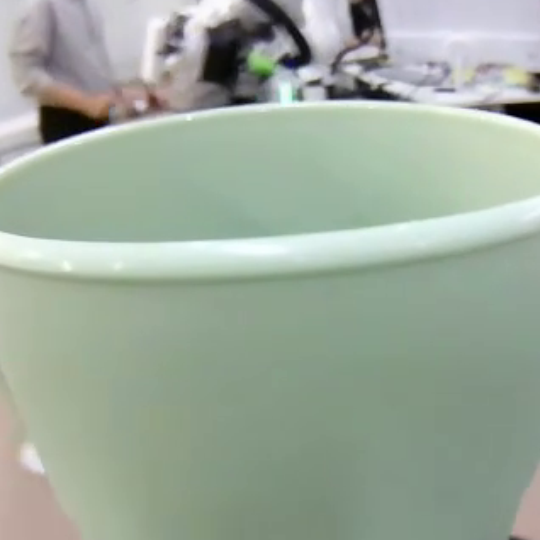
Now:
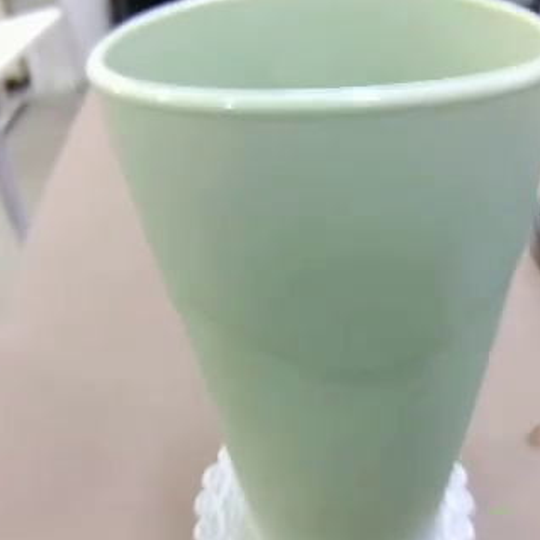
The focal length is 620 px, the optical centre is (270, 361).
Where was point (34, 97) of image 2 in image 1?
out of view
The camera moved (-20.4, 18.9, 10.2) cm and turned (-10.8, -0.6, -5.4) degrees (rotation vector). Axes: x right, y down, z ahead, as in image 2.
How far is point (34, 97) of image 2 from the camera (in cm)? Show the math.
Same point in image 1: out of view, so can't triangulate
Depth by eye ≈ 332.8 cm
